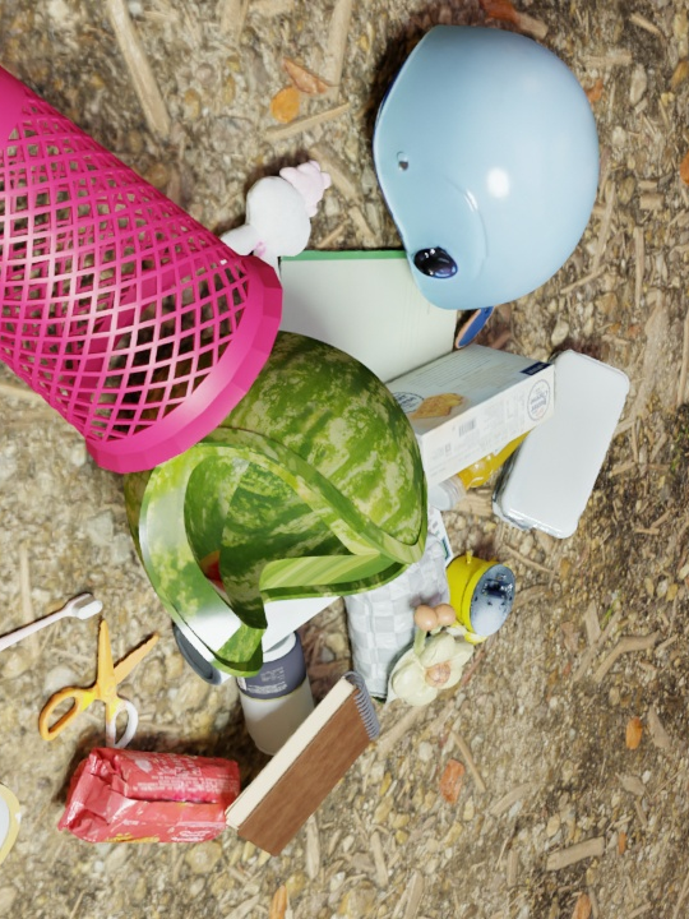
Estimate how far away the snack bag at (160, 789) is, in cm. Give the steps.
Opposite edges: (69, 783), (236, 798)
Physical size ≈ 14.0 cm
Size in the image = √((236 − 69)² + (798 − 783)²) = 168 px
Focal length ≈ 1170 px
Depth = focal length × physical size ÷ size in the image = 1170 × 14.0 ÷ 168 = 97.5 cm
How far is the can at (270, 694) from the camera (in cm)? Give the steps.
Opposite edges: (293, 634), (267, 755)
Physical size ≈ 11.4 cm
Size in the image = √((293 − 267)² + (755 − 634)²) = 124 px
Depth = focal length × physical size ÷ size in the image = 1170 × 11.4 ÷ 124 = 107.6 cm
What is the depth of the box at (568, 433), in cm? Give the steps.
Opposite edges: (598, 360), (525, 528)
Physical size ≈ 21.2 cm
Size in the image = √((598 − 525)² + (528 − 360)²) = 183 px
Depth = focal length × physical size ÷ size in the image = 1170 × 21.2 ÷ 183 = 135.5 cm
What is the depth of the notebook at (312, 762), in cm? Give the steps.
Opposite edges: (369, 695), (245, 839)
Physical size ≈ 17.6 cm
Size in the image = √((369 − 245)² + (839 − 695)²) = 190 px
Depth = focal length × physical size ÷ size in the image = 1170 × 17.6 ÷ 190 = 108.4 cm
